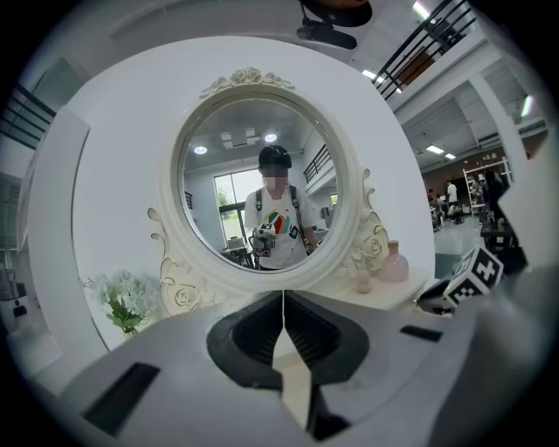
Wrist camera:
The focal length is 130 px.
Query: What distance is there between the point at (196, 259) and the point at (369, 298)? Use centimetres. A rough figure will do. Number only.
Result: 41
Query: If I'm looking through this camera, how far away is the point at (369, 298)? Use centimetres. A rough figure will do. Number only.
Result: 25
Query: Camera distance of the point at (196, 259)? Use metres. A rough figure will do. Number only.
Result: 0.26
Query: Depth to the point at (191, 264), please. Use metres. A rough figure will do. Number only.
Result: 0.25
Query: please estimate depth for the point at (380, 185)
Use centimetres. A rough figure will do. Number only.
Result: 37
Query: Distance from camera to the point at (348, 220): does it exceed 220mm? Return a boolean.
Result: true
